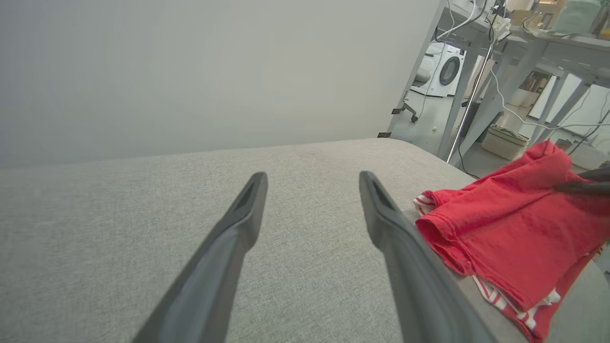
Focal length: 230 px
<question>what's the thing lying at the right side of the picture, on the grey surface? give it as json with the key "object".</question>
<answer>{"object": "red cloth or garment with white stripes"}</answer>
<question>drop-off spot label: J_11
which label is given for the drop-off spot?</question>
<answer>it's J_11</answer>
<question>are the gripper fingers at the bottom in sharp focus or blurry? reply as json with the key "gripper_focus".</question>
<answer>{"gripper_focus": "blurry"}</answer>
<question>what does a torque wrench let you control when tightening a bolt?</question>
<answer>it lets you control how much twisting force goes into the bolt.</answer>
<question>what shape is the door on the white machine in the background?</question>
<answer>it's round.</answer>
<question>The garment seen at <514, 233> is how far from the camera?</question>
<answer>The camera is 10.7 in from the garment seen at <514, 233>.</answer>
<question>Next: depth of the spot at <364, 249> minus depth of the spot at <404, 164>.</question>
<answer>Approximately -8.9 in.</answer>
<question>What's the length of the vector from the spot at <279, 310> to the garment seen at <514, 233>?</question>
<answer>11.5 in or so.</answer>
